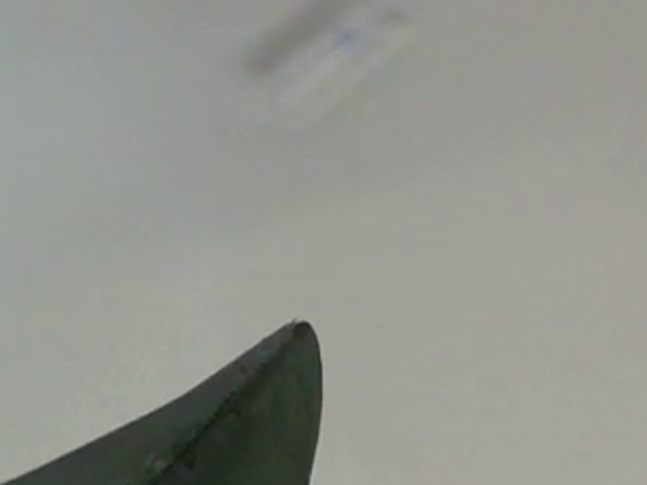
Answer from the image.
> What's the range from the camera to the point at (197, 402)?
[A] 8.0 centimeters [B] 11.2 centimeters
B
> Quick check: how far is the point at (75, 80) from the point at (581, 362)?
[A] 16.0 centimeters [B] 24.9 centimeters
A
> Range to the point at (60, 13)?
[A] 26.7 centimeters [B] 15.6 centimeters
A
